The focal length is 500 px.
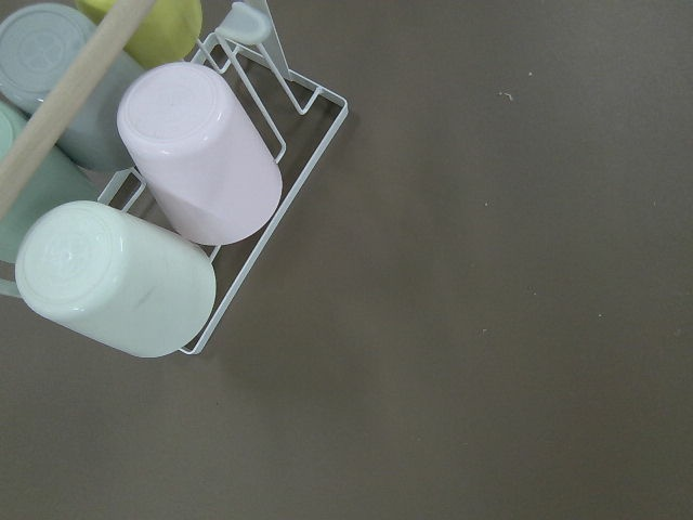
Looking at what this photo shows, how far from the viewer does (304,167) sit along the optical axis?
392 mm

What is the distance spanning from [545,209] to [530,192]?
17mm

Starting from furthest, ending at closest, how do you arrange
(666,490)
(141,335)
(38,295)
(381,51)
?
(381,51) > (666,490) > (141,335) > (38,295)

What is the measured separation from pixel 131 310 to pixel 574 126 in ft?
1.133

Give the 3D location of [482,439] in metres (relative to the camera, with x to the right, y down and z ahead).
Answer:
(0.095, 0.124, 0.355)

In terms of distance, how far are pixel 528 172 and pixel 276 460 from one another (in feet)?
0.939

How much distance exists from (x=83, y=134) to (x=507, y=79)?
0.311 m

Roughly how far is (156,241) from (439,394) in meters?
0.222

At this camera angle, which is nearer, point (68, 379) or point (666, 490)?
point (666, 490)

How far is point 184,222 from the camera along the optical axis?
0.285m

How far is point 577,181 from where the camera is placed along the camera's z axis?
386 millimetres

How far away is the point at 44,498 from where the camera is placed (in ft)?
1.197

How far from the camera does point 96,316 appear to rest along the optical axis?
230 millimetres

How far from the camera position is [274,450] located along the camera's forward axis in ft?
1.188

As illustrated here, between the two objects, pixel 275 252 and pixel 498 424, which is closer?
pixel 498 424

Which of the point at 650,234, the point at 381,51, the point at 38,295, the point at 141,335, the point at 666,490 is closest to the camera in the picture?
the point at 38,295

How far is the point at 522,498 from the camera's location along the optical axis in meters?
0.347

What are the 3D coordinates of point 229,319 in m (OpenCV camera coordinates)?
(-0.089, 0.042, 0.382)

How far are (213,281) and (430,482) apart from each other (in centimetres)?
20.5

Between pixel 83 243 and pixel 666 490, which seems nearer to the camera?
pixel 83 243

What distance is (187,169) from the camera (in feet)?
0.801

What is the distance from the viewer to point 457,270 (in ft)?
1.242

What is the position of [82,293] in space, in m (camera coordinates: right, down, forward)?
(-0.117, 0.013, 0.223)
